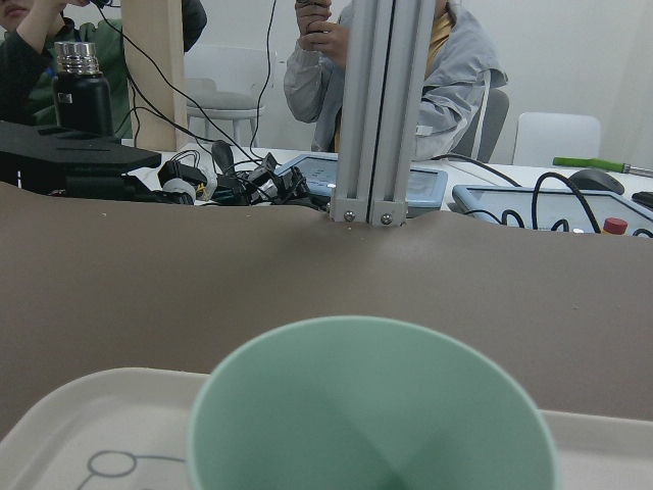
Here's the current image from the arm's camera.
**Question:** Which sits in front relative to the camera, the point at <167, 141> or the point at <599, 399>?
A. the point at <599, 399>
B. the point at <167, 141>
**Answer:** A

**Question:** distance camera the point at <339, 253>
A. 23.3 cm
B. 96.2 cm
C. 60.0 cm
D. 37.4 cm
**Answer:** D

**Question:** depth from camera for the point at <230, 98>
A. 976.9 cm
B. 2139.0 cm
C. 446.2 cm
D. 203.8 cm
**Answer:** D

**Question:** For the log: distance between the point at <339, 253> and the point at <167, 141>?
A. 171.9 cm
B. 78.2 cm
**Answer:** B

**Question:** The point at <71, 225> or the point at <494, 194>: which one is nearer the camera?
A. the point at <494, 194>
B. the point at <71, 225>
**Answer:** B

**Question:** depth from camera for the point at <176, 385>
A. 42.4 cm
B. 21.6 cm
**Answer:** B

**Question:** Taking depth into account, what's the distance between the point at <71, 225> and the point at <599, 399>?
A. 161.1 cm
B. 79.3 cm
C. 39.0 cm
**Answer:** C

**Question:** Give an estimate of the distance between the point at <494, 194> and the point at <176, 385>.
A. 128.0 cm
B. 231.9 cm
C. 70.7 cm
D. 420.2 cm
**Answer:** C

